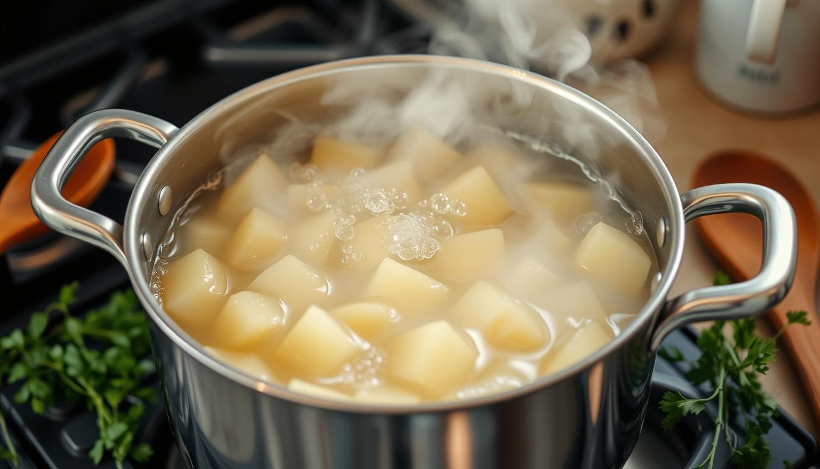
**Need to know the nearer one: the cubed potato at (499, 317) or the pot handle at (750, 288). Answer in JSON.**
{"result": "pot handle"}

**How much length does the cubed potato at (499, 317) have, in centimetres? Answer in JSON.**
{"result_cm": 4.4}

**What length does the pot handle at (750, 288) have, in centimetres? Answer in JSON.**
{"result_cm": 8.2}

